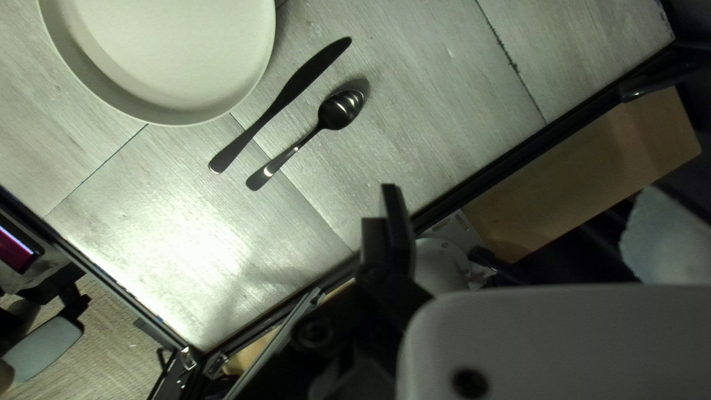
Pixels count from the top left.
- Is point <509, 236> located more distant from the camera compared to point <620, 87>?
- Yes.
- Which is farther out, point <127, 321> or the plate located at <160, 50>?
- Point <127, 321>.
- Depth to point <622, 184>, please.
- Around 54cm.
- please estimate depth for point <440, 32>
- Around 46cm.
- Under 20cm from the camera, point <399, 322>?
- Yes.
- Estimate how far from the lens point <456, 272> is.
- Around 50cm.
